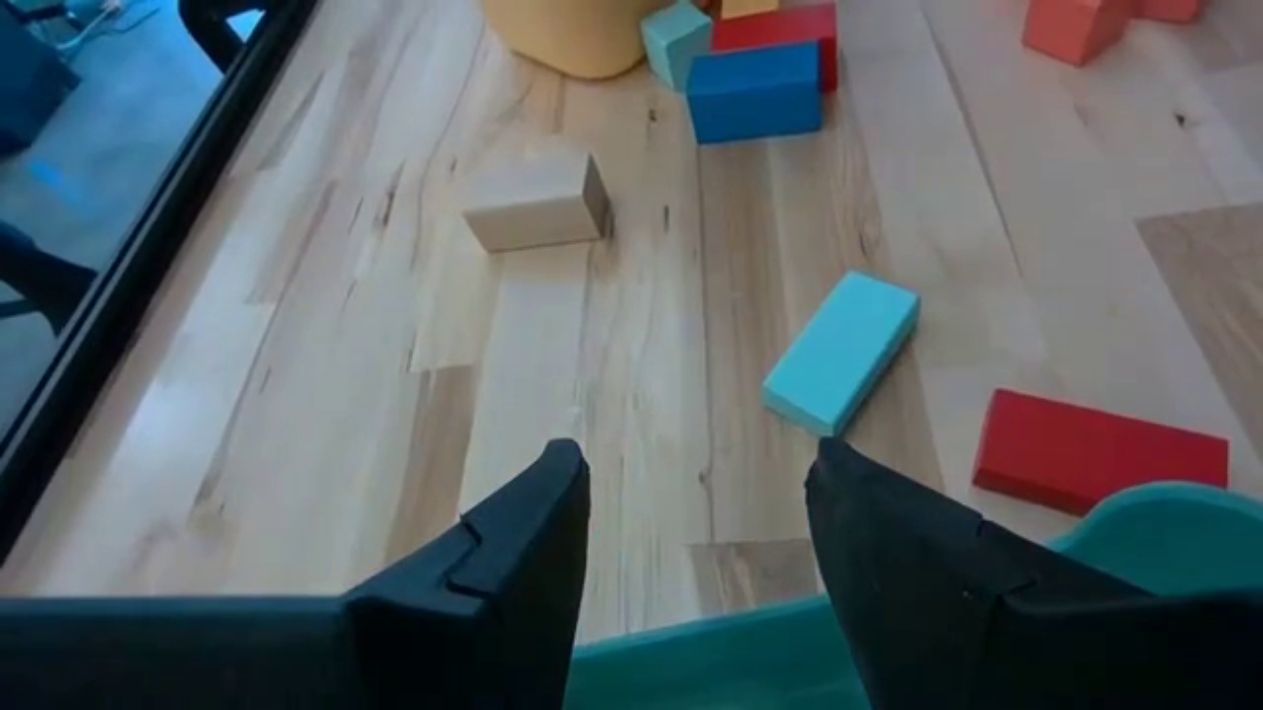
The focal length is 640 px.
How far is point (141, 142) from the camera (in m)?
2.355
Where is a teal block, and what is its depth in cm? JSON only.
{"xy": [668, 60], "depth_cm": 32.4}
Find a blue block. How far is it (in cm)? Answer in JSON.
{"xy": [821, 377], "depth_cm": 22.0}
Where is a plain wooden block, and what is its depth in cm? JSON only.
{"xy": [537, 200], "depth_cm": 28.6}
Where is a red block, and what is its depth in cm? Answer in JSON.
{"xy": [1062, 452], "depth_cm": 18.8}
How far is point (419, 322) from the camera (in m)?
0.305
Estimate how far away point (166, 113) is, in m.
2.433
